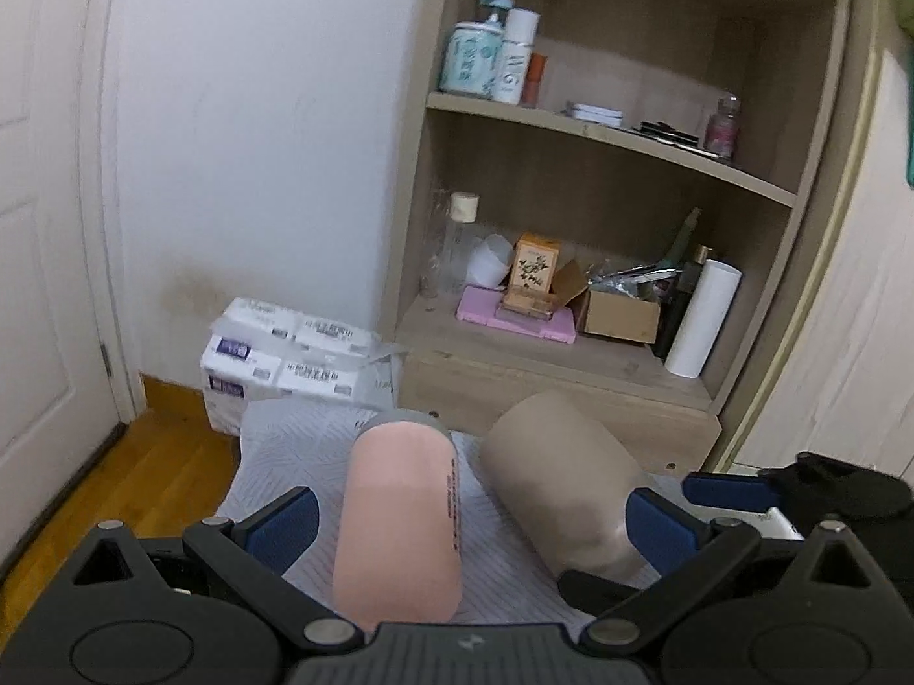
Would shifting the tan cup at [559, 491] to the left, in the camera's view, reduce its clearance from the pink cup at [400, 523]?
Yes
If the box drawn around the tan cup at [559, 491] is expanded until it covers the pink cup at [400, 523] too, which vertical edge of the box stays where it was, the right or left one?
Right
If a hook dragged the grey patterned cloth at [297, 446] horizontally until it reached the nearer side edge of the picture, would it move left or right?
Left
Suppose a robot must pull the grey patterned cloth at [297, 446], not push it, so it ends up further off-centre in the image. Which side of the grey patterned cloth at [297, 446] should the gripper hold, left or right?
Left
